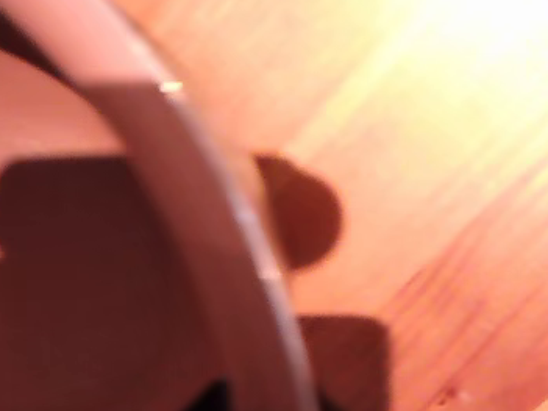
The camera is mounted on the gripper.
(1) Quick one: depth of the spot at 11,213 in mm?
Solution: 177 millimetres
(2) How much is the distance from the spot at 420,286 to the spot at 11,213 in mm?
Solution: 108 millimetres
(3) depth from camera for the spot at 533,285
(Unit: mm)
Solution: 184 millimetres
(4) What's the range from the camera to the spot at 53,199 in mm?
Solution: 174 millimetres
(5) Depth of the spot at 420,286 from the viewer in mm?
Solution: 188 millimetres
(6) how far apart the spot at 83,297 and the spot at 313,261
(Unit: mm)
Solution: 61 millimetres
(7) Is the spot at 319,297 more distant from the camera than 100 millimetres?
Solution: Yes
